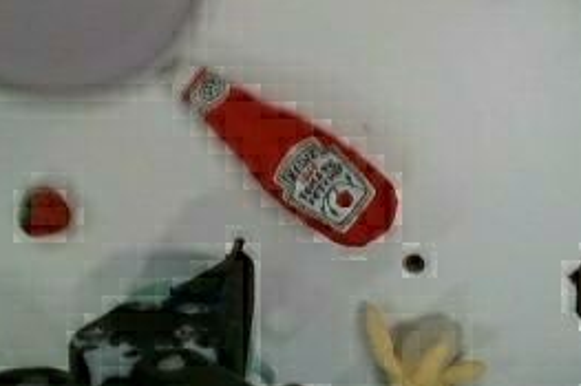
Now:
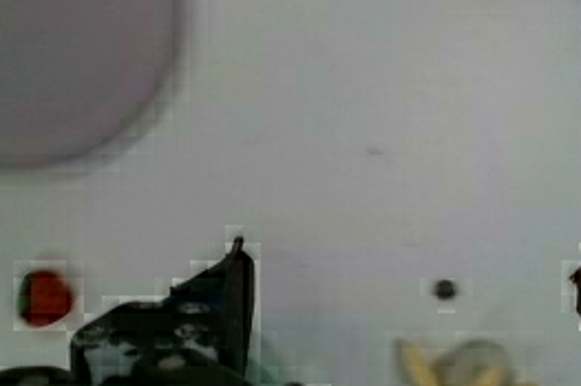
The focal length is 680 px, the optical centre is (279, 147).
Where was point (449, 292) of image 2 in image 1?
[419, 265]
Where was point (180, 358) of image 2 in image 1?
on the gripper
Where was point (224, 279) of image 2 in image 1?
on the gripper
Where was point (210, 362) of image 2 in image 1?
on the gripper
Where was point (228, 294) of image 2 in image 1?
on the gripper
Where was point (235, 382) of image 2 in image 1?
on the gripper
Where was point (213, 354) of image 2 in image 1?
on the gripper
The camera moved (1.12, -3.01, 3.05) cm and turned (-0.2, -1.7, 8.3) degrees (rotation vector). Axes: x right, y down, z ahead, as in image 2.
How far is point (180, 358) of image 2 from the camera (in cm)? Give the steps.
Match in image 1: it moves with the camera, so can't triangulate
Depth ~ 10.2 cm
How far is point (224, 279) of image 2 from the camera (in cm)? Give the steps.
Match in image 1: it moves with the camera, so can't triangulate
Depth ~ 13.6 cm
